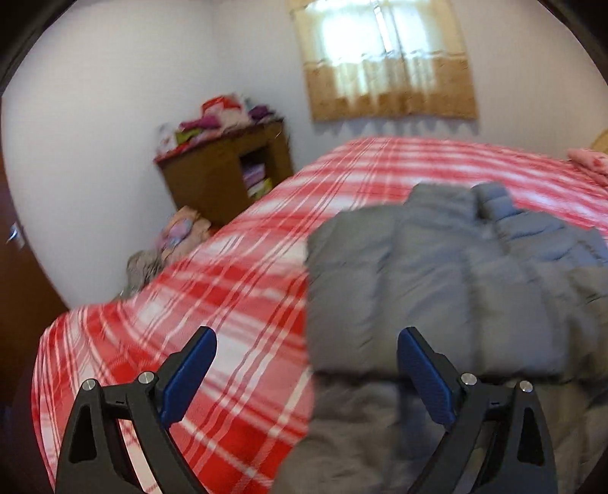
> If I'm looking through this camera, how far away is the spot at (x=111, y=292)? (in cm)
129.6 centimeters
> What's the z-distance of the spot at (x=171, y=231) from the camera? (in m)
1.434 meters
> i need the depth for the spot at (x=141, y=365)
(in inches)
7.9 inches
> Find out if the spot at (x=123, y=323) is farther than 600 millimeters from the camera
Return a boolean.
False
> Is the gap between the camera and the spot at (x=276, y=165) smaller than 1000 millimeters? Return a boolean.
False
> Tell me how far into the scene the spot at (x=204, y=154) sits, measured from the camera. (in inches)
51.6 inches
